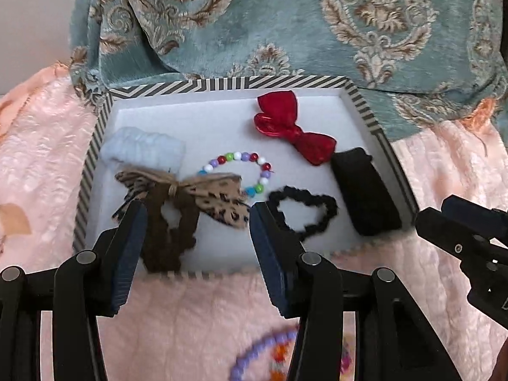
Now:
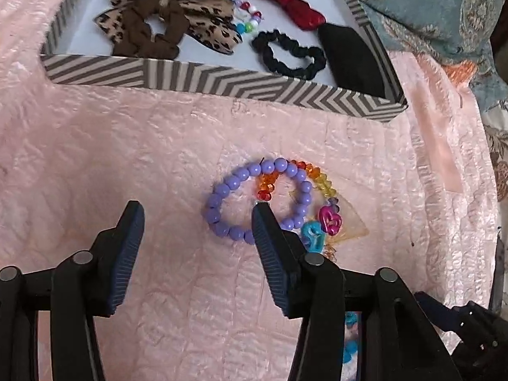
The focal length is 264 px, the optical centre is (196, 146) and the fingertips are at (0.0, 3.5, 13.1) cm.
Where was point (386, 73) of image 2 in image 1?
[402, 190]
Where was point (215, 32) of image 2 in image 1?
[225, 216]
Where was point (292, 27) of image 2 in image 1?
[304, 167]
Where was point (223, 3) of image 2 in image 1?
[228, 181]
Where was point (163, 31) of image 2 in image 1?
[177, 221]
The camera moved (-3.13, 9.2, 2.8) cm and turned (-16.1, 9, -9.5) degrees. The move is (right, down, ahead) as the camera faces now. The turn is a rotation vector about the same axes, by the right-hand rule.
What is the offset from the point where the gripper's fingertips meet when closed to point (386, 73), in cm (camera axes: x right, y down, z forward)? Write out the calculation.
Same point in image 1: (402, 190)
Lens distortion: too large to triangulate
Depth: about 22.8 cm
Right of the camera: about 20.9 cm
Down from the camera: about -8.1 cm
From the fingertips = (right, down, depth) - fingertips = (20.9, -8.1, 22.8) - (0.0, 3.5, 13.1) = (20.9, -11.6, 9.7) cm
Between the fingers? no
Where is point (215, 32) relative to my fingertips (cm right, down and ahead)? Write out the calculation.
Same point in image 1: (225, 216)
Lens distortion: too large to triangulate
Depth: about 20.5 cm
Right of the camera: about 1.6 cm
Down from the camera: about -9.5 cm
From the fingertips = (right, down, depth) - fingertips = (1.6, -9.5, 20.5) - (0.0, 3.5, 13.1) = (1.6, -13.0, 7.4) cm
Between the fingers? no
